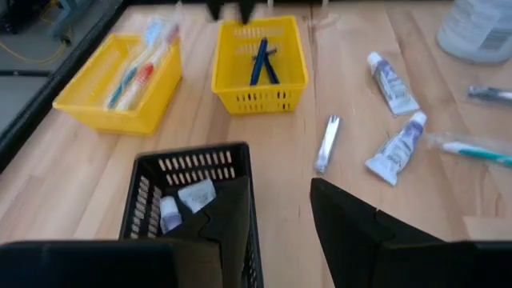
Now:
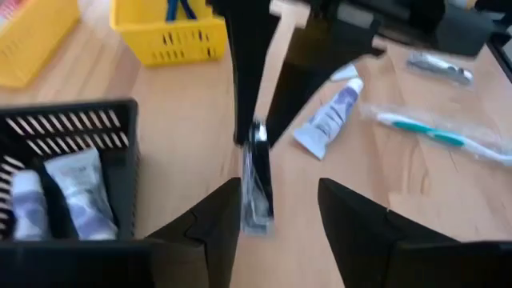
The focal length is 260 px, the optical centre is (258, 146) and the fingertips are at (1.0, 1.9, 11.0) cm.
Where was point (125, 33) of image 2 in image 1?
[220, 93]
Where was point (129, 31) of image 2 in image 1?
[224, 92]
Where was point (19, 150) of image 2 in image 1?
[160, 182]
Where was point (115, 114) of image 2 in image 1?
[230, 154]
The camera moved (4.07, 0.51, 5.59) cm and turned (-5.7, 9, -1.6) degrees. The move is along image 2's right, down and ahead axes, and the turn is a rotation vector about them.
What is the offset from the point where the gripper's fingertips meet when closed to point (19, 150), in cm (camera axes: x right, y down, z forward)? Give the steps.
Same point in image 1: (160, 182)
Lens distortion: small
Corrected for the turn = (160, 182) rotated by (5.7, -9, 1.6) degrees = (110, 154)
Parallax in x = 110 - 19 = 91 px
Pixels from centre = 110 - 258 = -148 px
Depth = (focal length × move right - pixels from centre × move ahead) / parallax = (260 × 4.07 - (-148) × 5.59) / 91 = (1058.2 - (-827.32)) / 91 = 1885.52 / 91 = 20.7 cm
Right of the camera ≈ -19.2 cm
Down from the camera ≈ 0.4 cm
From the fingertips = (right, down, depth) - fingertips = (-19.2, 0.4, 20.7) - (1.0, 1.9, 11.0) = (-20.2, -1.5, 9.7) cm
Between the fingers? no
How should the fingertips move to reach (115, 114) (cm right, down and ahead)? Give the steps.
Same point in image 1: (230, 154)
Lens distortion: small
Corrected for the turn = (230, 154) rotated by (5.7, -9, 1.6) degrees = (188, 127)
Parallax in x = 188 - 115 = 73 px
Pixels from centre = 188 - 258 = -70 px
Depth = (focal length × move right - pixels from centre × move ahead) / parallax = (260 × 4.07 - (-70) × 5.59) / 73 = (1058.2 - (-391.3)) / 73 = 1449.5 / 73 = 19.9 cm
Right of the camera = (x - centre x) × depth / focal length = (115 - 258) × 19.9 / 260 = -10.9 cm
Down from the camera = (y - centre y) × depth / focal length = (114 - 146) × 19.9 / 260 = -2.4 cm
From the fingertips = (right, down, depth) - fingertips = (-10.9, -2.4, 19.9) - (1.0, 1.9, 11.0) = (-11.9, -4.3, 8.9) cm
Between the fingers? no
